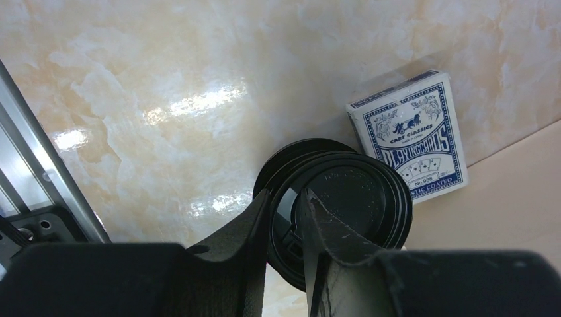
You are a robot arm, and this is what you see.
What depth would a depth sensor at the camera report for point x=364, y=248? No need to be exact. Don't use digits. Seven centimetres
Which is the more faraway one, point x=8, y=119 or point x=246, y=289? Point x=8, y=119
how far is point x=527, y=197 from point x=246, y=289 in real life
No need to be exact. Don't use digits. Twenty-one centimetres
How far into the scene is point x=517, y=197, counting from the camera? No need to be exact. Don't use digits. Nineteen centimetres
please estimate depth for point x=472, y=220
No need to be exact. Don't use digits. Nineteen centimetres
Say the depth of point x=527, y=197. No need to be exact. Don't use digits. Nineteen centimetres
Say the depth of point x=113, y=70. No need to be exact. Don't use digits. Nineteen centimetres
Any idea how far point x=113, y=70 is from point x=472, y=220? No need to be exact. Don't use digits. Twenty-seven centimetres
